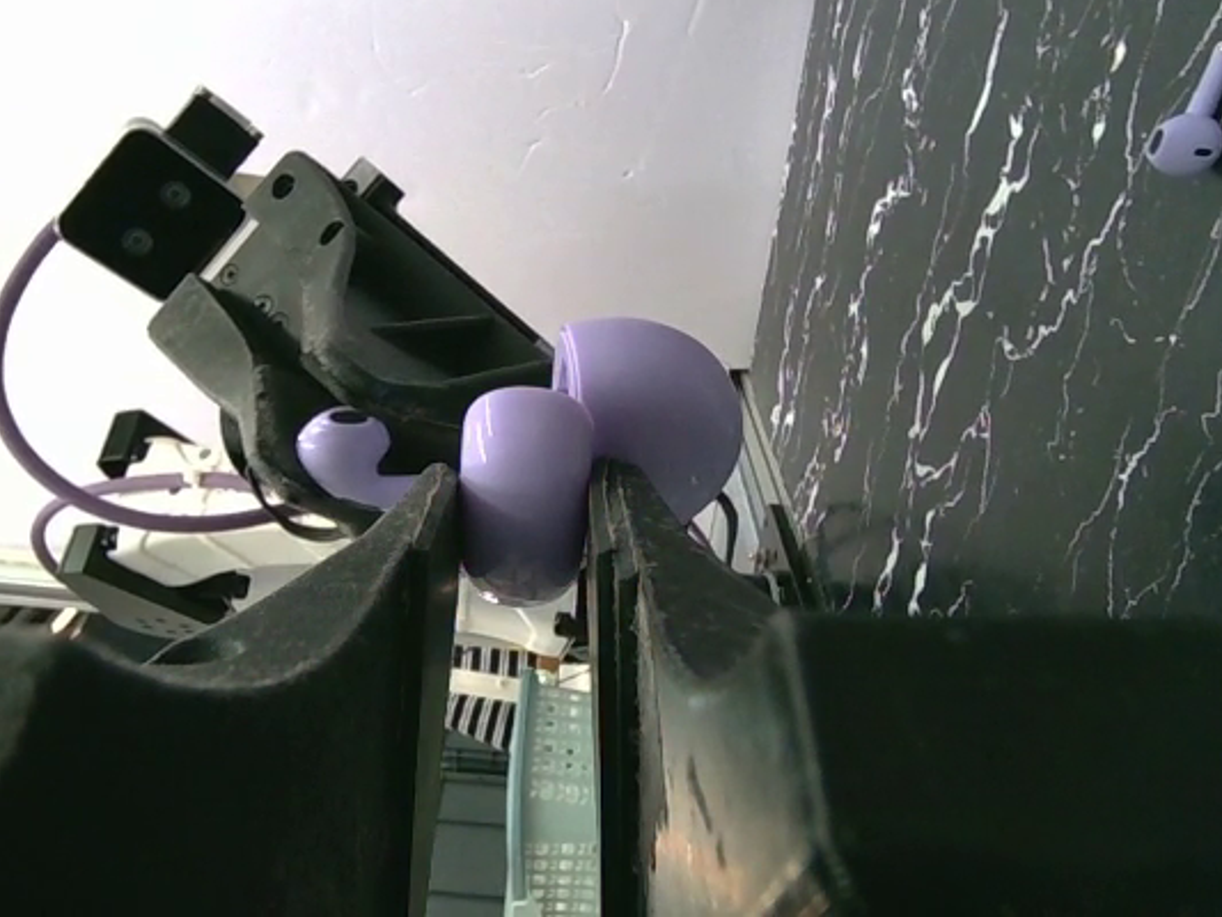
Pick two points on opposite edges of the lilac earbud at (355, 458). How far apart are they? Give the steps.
Real size: about 1.5 cm
Edge pixels: (324, 490), (384, 430)
Size in the image = sqrt((384 - 324)^2 + (490 - 430)^2) = 85 px
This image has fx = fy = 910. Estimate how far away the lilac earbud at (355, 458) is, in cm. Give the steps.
Distance from the camera = focal length * real size / size in the image = 910 * 1.5 / 85 = 16.1 cm
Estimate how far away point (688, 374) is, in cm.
15.1
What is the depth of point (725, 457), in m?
0.155
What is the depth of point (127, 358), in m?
0.844
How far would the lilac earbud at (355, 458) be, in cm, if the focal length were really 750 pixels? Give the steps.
Distance from the camera = focal length * real size / size in the image = 750 * 1.5 / 85 = 13.2 cm
